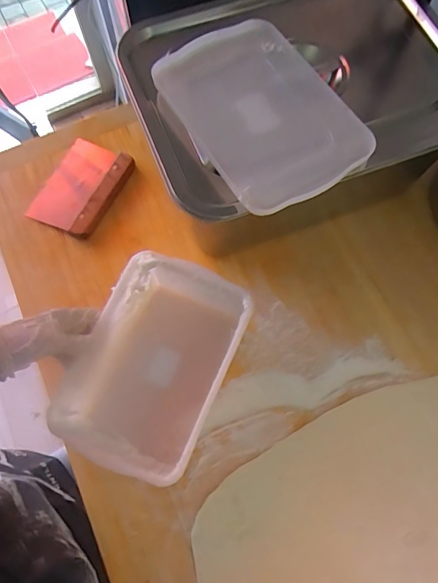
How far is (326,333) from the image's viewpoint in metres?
0.547

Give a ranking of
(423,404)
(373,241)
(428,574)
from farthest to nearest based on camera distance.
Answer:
(373,241), (423,404), (428,574)

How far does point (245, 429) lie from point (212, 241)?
243 millimetres

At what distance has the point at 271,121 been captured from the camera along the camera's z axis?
46.6 centimetres

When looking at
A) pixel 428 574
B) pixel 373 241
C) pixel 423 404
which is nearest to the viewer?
pixel 428 574

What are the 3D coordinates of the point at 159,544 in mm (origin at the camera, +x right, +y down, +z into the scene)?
(-66, 281, 464)

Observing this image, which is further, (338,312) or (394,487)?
(338,312)

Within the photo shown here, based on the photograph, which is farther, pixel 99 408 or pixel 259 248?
pixel 259 248

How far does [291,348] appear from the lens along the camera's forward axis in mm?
538

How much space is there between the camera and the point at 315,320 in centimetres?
55.3

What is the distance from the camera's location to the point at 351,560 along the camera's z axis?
453mm

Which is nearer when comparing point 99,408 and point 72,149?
point 99,408

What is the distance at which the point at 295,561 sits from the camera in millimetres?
455

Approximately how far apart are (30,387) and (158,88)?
106.8 centimetres

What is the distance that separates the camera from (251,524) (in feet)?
1.534

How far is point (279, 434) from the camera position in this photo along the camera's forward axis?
0.499m

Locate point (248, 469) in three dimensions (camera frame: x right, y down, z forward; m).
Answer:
(0.035, 0.207, 0.484)

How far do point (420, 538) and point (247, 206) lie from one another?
41.2 cm

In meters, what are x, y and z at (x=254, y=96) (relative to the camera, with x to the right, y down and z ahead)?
(0.040, -0.222, 0.473)

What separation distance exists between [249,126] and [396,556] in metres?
0.500

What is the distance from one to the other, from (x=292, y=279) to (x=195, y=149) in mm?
216

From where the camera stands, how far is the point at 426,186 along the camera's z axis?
0.611 m

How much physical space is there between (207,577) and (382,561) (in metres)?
0.191
